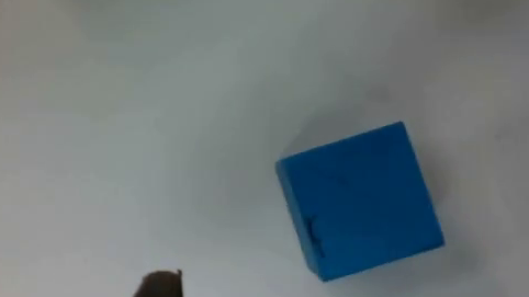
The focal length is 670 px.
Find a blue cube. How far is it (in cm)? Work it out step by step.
Pixel: (358, 196)
Endpoints: (340, 141), (379, 264)
Apparent size = √((379 - 340)² + (264 - 141)²) = 129 px
Real size ≈ 4.8 cm
Depth = focal length × real size / apparent size = 670 × 4.8 / 129 = 24.9 cm
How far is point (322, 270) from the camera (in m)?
0.251
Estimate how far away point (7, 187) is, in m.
0.303
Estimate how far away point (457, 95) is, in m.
0.301
